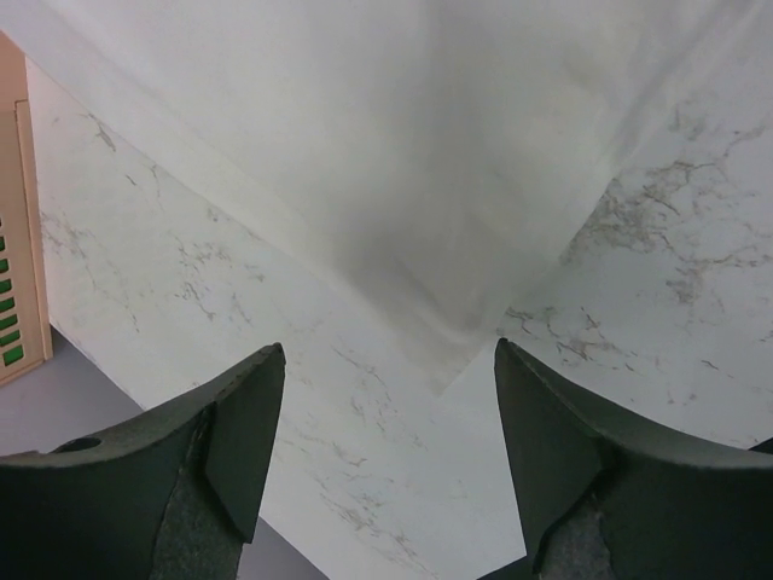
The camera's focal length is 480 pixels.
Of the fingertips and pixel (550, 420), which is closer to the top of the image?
The fingertips

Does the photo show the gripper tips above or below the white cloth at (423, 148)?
Below

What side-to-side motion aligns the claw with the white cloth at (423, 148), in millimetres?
11 mm to the right

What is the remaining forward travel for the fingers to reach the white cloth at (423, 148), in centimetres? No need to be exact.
Approx. 5 cm

